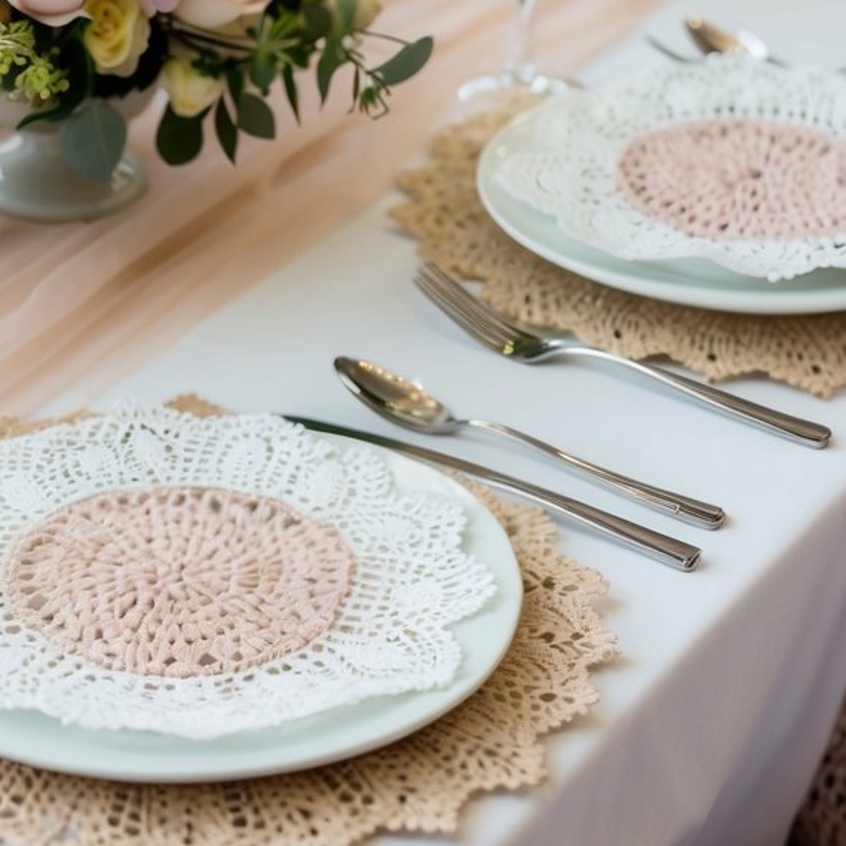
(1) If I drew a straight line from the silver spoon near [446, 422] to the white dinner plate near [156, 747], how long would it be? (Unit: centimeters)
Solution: 26.3 centimeters
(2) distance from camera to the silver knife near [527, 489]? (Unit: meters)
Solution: 1.445 meters
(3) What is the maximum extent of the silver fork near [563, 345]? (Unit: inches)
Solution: 7.9 inches
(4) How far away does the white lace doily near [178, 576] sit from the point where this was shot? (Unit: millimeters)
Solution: 1369 millimeters
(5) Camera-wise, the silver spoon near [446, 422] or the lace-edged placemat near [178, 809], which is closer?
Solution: the lace-edged placemat
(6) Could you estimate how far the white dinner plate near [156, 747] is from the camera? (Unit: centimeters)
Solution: 128.1 centimeters
